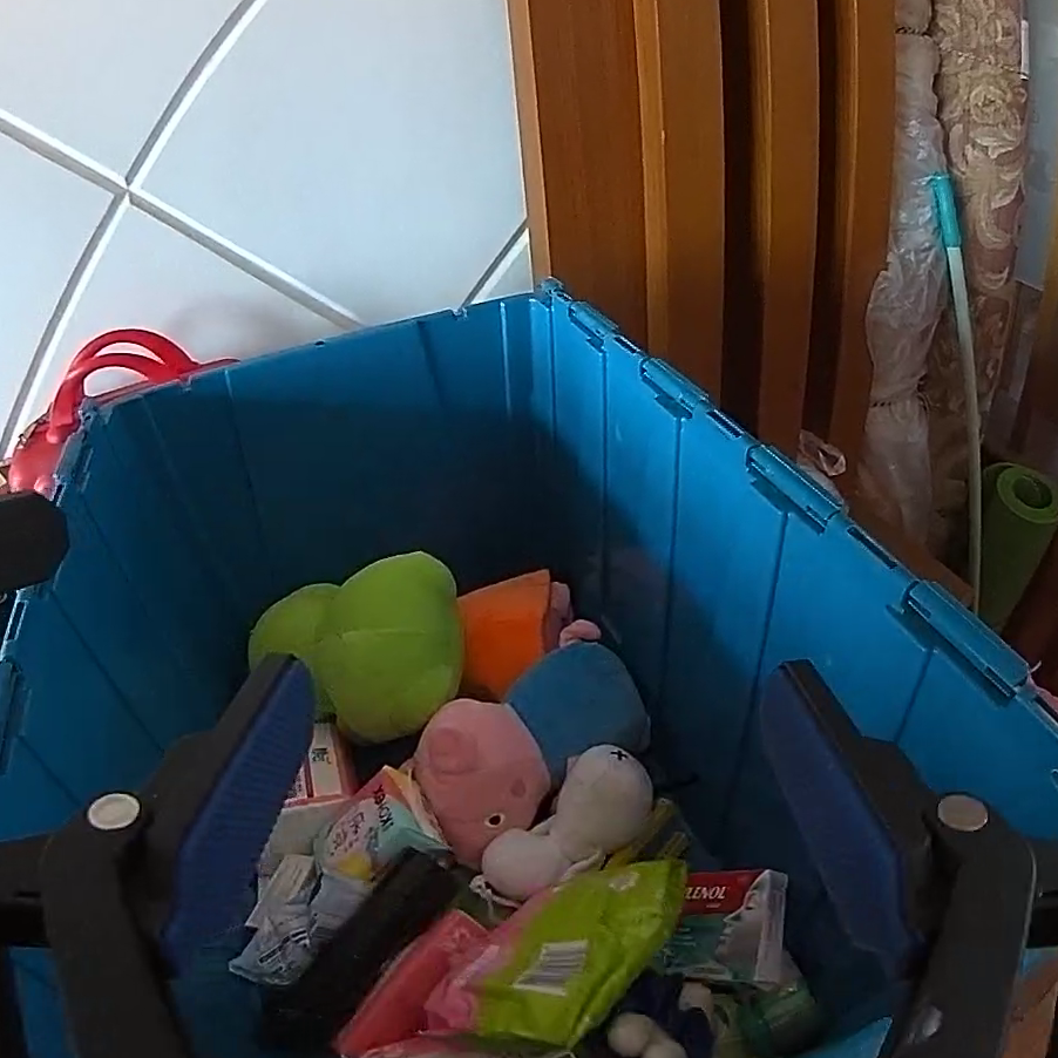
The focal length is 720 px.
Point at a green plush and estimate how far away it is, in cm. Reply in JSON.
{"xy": [379, 643], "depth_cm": 48.2}
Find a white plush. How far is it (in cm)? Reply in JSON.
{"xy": [601, 812], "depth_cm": 42.8}
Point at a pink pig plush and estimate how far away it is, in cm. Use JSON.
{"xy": [483, 775], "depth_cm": 44.4}
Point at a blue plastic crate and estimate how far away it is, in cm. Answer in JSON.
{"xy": [509, 436], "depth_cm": 64.9}
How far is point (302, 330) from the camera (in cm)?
80.4
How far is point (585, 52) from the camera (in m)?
0.651
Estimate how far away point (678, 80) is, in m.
0.659
